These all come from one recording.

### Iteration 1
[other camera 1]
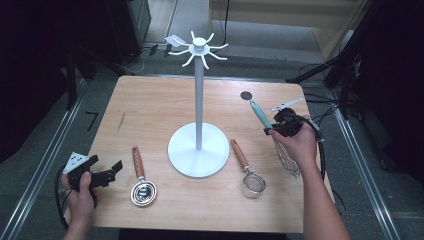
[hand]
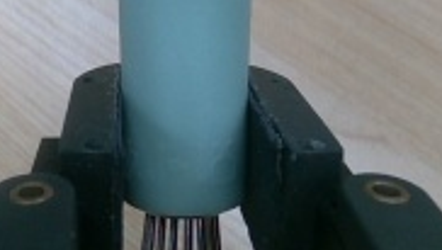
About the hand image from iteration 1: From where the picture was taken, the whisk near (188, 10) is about 3.2 in away.

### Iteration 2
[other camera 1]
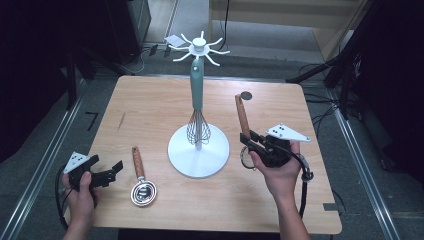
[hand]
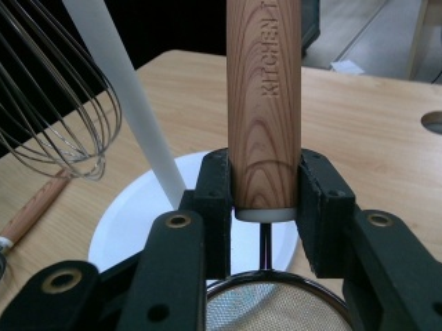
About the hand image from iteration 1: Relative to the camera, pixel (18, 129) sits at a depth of 6.6 in.
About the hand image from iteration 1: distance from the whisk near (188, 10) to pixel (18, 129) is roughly 4.3 in
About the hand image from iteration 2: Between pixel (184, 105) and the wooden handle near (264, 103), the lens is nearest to the wooden handle near (264, 103).
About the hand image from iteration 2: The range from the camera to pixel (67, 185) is 16.0 in.
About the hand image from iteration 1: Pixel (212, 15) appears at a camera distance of 3.2 in.
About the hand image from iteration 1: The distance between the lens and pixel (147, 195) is 3.6 in.
